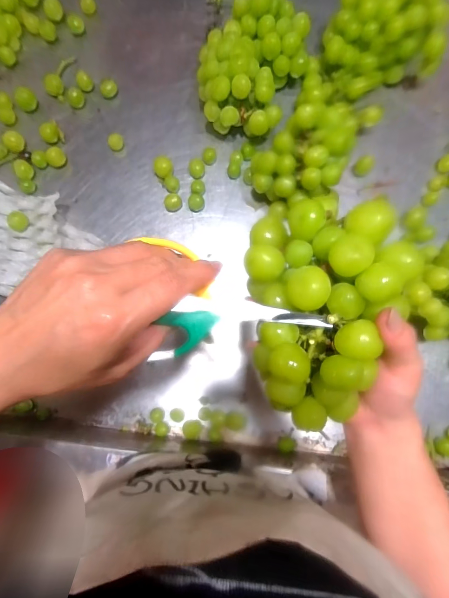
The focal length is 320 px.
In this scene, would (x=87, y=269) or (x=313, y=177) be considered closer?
(x=87, y=269)

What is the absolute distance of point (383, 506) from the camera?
250 millimetres

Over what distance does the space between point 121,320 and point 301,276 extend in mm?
108

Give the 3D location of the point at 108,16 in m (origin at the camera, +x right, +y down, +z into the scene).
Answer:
(-0.190, -0.454, 0.566)

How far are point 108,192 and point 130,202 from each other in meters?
0.041

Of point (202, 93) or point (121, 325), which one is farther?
point (202, 93)

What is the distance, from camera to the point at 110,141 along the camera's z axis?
1.712 feet

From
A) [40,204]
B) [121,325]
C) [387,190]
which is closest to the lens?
[121,325]

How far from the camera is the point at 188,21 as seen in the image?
0.568 meters

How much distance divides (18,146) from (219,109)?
1.054 ft

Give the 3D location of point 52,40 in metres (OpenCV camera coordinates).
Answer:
(-0.280, -0.413, 0.556)

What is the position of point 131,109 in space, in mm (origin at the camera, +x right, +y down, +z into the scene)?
(-149, -294, 535)

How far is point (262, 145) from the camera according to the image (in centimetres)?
54.2

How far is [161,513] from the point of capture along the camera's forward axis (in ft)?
0.614

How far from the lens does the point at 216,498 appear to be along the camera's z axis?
21.7 cm

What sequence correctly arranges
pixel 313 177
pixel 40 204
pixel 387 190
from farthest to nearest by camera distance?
pixel 387 190
pixel 40 204
pixel 313 177

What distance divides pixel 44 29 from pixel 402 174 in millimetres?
609

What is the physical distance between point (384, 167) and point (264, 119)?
0.204 metres

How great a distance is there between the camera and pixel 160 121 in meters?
0.535

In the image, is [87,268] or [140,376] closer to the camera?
[87,268]

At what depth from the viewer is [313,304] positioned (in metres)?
0.198

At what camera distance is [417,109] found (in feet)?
1.849

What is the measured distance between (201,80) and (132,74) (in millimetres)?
136
